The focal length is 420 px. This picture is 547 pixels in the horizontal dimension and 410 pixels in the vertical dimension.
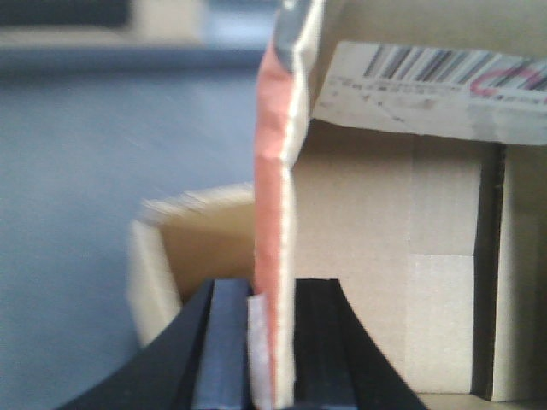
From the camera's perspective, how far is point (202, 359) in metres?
0.081

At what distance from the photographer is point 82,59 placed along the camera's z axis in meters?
0.726

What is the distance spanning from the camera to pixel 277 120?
0.087 m

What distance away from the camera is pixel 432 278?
0.808ft

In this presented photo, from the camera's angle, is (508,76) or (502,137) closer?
(508,76)

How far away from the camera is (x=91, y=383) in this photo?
0.428 meters

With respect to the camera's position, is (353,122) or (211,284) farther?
(353,122)

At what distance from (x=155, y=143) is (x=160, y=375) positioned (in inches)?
25.72

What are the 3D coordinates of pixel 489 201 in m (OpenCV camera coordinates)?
(0.134, 0.009, 0.252)

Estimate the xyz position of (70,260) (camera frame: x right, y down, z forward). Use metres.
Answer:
(-0.233, 0.091, 0.514)

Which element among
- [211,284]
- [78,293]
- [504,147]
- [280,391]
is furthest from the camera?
[78,293]

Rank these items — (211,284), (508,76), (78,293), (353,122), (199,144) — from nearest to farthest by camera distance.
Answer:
(211,284) → (508,76) → (353,122) → (78,293) → (199,144)

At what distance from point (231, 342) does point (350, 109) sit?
12.3 cm

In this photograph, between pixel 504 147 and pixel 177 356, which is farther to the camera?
pixel 504 147

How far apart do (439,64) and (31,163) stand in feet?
1.998

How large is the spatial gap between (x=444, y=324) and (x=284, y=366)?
0.207 m

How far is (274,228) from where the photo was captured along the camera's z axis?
8.8cm

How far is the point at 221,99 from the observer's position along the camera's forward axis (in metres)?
0.829

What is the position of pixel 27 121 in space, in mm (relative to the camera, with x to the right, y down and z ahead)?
(-377, -102, 680)

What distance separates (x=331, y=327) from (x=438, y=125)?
13.8 cm

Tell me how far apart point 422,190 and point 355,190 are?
0.044 metres

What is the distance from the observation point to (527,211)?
0.812ft

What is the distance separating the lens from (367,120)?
192 mm
